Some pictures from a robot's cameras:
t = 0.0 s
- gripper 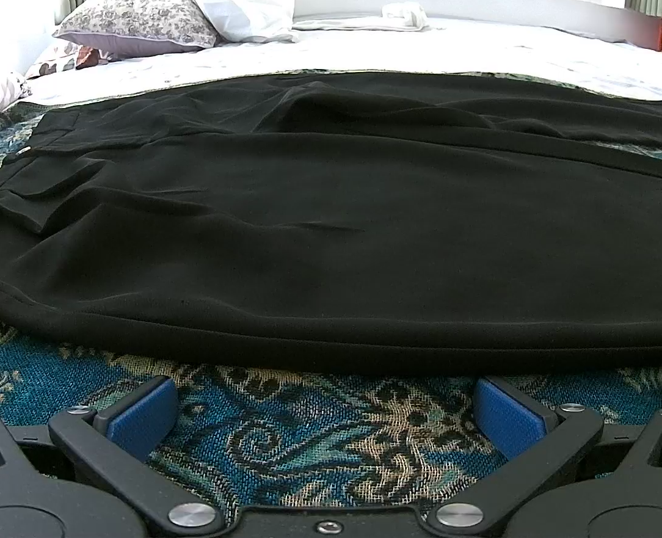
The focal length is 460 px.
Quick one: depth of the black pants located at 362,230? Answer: 223 millimetres.
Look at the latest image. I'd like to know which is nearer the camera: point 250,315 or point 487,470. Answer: Point 487,470.
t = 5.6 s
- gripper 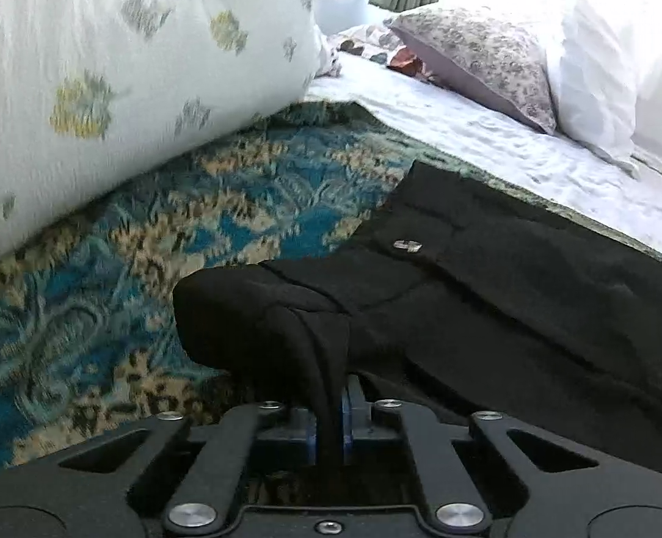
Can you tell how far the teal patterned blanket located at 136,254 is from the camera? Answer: 247 millimetres.
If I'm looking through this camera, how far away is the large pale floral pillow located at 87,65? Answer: 229 millimetres.
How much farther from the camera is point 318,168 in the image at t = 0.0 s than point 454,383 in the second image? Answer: 93 millimetres.
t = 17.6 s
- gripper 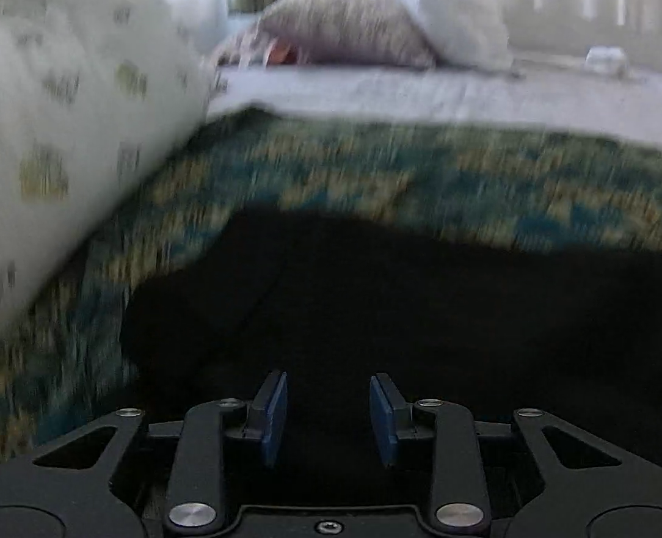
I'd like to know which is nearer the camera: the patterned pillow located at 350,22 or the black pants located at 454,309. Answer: The black pants.
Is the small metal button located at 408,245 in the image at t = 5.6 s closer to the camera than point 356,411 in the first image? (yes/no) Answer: No.
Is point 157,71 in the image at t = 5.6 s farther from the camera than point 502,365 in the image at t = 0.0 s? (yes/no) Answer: Yes.
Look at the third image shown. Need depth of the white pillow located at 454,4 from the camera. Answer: 811 millimetres.
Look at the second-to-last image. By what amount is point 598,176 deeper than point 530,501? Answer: 570 millimetres.
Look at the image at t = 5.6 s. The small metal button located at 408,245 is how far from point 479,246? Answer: 52 millimetres.
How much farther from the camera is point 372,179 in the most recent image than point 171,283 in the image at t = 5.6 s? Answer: 154 millimetres.
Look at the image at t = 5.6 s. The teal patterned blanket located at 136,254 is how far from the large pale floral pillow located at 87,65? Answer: 122 millimetres.
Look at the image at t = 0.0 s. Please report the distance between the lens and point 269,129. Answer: 332 millimetres.
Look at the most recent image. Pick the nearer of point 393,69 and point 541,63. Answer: Point 393,69.
